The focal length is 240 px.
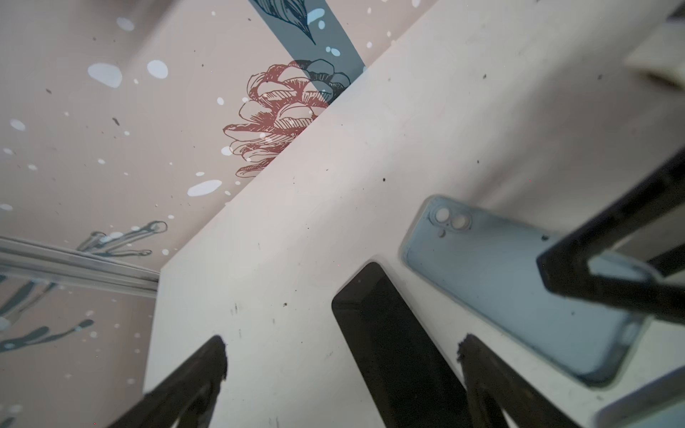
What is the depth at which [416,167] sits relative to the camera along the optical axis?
276 mm

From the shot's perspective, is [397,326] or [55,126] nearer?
[397,326]

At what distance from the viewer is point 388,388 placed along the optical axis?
0.202 m

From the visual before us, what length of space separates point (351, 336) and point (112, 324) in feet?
1.727

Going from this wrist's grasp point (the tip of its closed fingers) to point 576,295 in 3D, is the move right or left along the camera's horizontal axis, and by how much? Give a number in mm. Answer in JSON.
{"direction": "right", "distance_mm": 90}

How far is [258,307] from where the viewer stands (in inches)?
12.92

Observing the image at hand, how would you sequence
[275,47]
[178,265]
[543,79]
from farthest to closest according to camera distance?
[178,265], [275,47], [543,79]

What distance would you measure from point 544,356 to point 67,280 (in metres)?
0.715

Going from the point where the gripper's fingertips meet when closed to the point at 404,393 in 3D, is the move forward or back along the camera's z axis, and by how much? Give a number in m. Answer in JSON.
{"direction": "forward", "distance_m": 0.100}

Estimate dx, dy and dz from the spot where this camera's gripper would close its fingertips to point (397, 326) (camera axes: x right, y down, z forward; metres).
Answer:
(0.051, 0.048, 0.121)

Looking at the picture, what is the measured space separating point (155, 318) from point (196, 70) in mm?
434

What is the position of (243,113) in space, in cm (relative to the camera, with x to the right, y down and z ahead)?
(-16.6, -15.0, 40.9)

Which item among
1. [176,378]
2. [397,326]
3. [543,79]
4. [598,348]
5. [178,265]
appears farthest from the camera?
[178,265]

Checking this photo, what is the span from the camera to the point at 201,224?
52.0cm

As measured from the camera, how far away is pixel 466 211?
0.743 feet

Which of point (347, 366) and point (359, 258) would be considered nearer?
point (347, 366)

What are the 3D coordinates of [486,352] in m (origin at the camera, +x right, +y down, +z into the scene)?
(0.048, 0.044, 0.079)

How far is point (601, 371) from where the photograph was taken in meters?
0.146

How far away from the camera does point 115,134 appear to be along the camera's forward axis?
0.367 metres

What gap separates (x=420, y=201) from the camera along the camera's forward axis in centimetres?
25.8

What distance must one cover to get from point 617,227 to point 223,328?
40.8cm

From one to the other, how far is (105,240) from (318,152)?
452 mm

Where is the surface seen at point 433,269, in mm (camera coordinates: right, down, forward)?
(85, 53, 223)

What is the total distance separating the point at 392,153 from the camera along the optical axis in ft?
0.998

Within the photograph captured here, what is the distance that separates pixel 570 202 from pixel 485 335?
11.7cm

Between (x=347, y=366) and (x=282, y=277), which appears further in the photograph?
(x=282, y=277)

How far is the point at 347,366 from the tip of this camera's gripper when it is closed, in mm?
166
